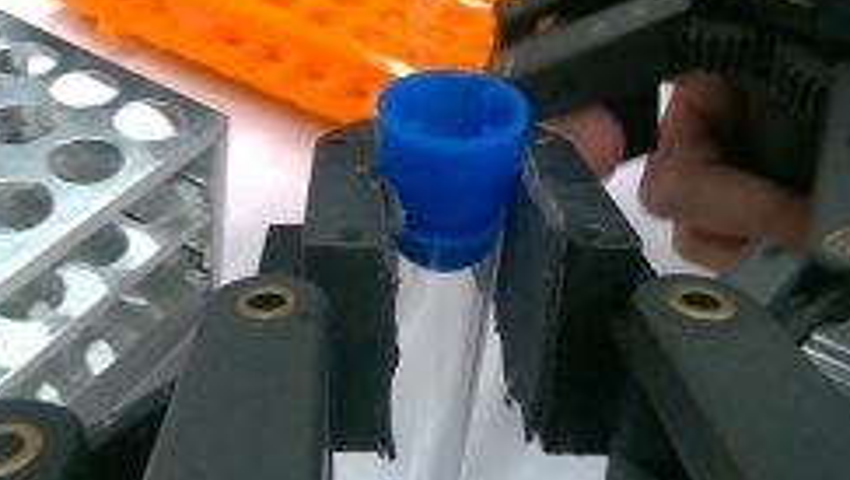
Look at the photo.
the blue cap at pixel [449, 113] width estimate: 17 millimetres.
the blue cap at pixel [449, 113] depth estimate: 113 millimetres.
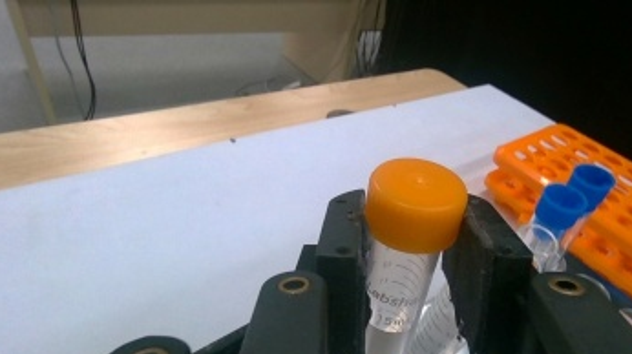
the orange cap at pixel [417, 192] width estimate: 23 millimetres.
the blue cap at pixel [592, 179] depth estimate: 162 millimetres.
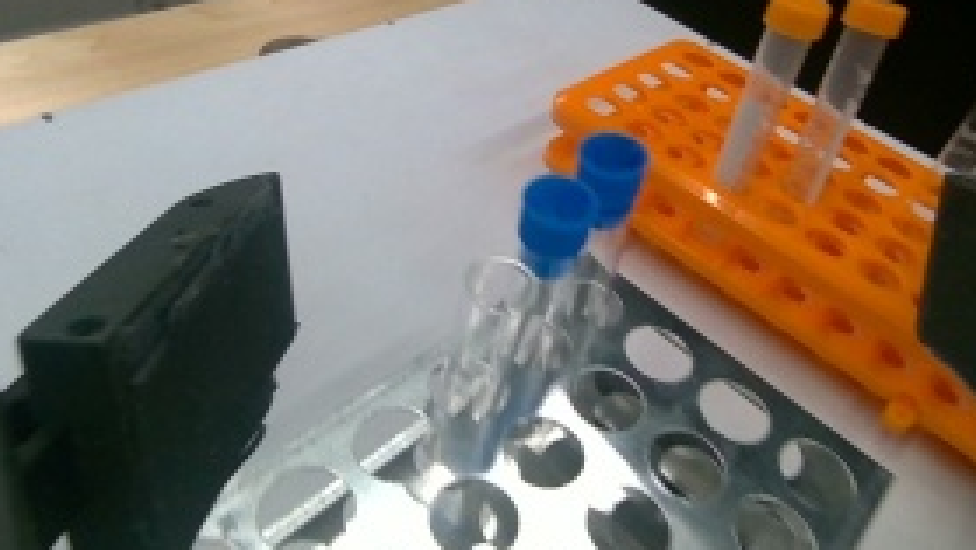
the orange cap at pixel [799, 12] depth estimate: 266 millimetres.
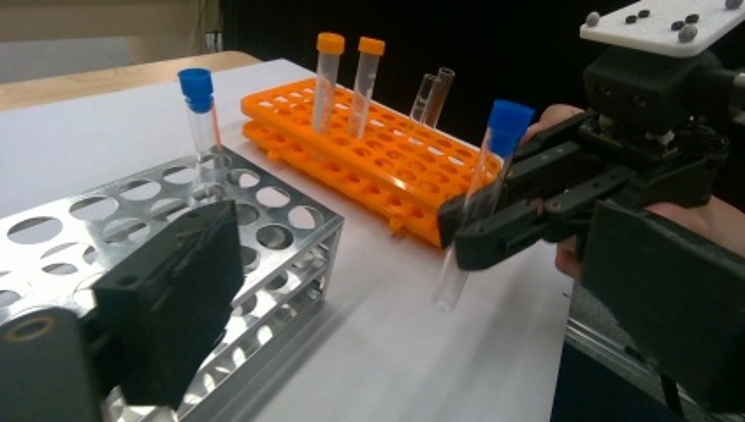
the orange rack at pixel [399, 169] depth estimate: 326 millimetres.
